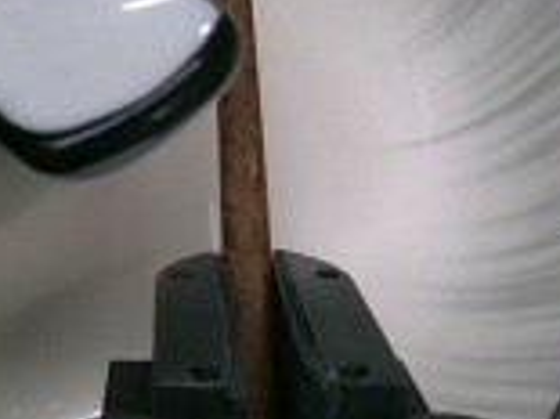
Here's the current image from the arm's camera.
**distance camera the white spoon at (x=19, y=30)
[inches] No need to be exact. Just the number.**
2

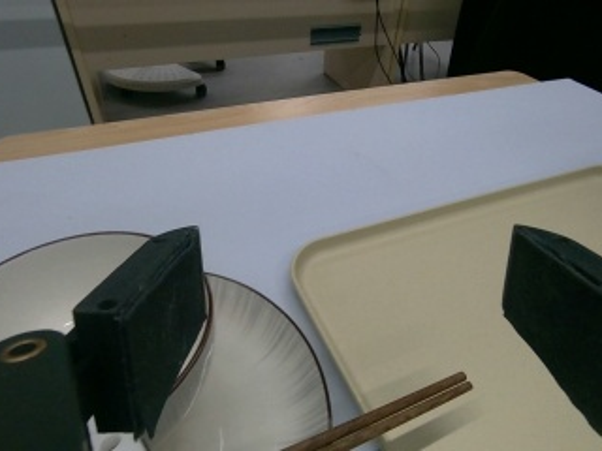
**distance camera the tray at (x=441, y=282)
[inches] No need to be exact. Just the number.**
11

